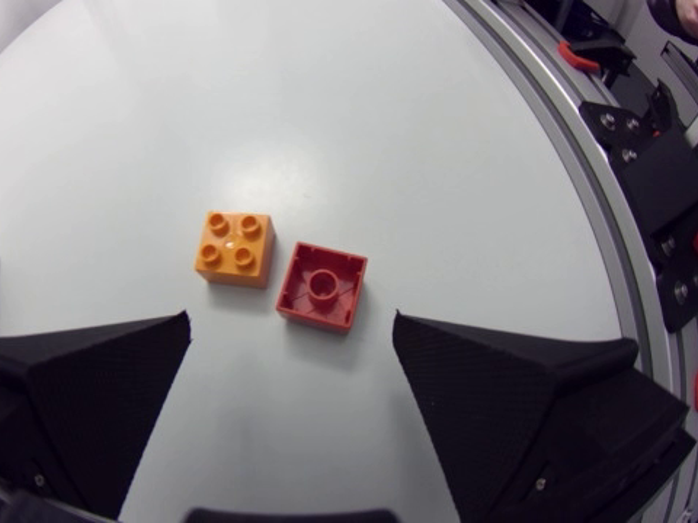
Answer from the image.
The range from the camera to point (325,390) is 14.2 centimeters.
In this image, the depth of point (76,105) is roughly 20.3 centimeters.
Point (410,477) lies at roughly 12.9 centimeters from the camera.
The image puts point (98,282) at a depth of 15.0 centimeters.
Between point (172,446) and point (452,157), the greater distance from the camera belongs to point (452,157).
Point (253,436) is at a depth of 13.2 centimeters.
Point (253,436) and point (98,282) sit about 12.4 centimeters from each other.
